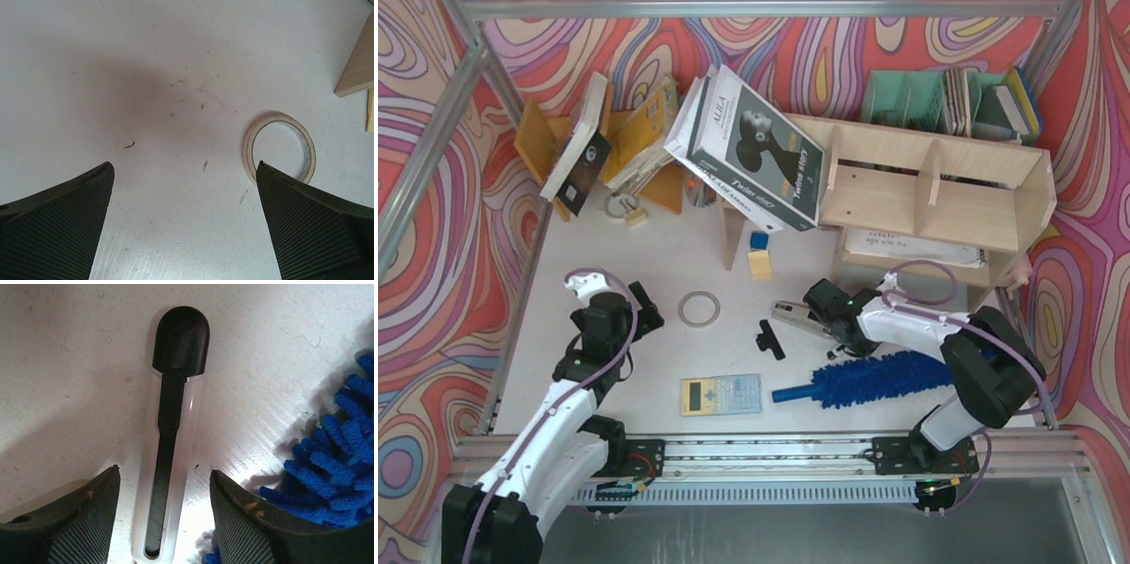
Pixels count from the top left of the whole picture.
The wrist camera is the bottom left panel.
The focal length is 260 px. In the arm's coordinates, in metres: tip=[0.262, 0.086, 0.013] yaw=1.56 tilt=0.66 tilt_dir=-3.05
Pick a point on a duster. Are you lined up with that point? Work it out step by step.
Duster: pixel (343, 475)
Spot straight below the gripper: (164, 474)
Offset right in the image ≈ 0.088 m
Offset up in the image ≈ 0.008 m
Image right, in the arm's axes = (cos(yaw), sin(yaw)) = (cos(1.56), sin(1.56)) = (0.011, 1.000)
Image up, in the arm's axes = (-sin(yaw), cos(yaw)) = (-1.000, 0.011)
Move = offset right × image right + offset up × image up = 0.088 × (0.011, 1.000) + 0.008 × (-1.000, 0.011) = (-0.007, 0.088) m
Target = tip + move = (0.262, 0.086) + (-0.007, 0.088) = (0.255, 0.174) m
Length of the move = √((-0.007)² + 0.088²) = 0.088 m
Lined up (within 0.02 m)? 0.088 ≥ 0.02, so no
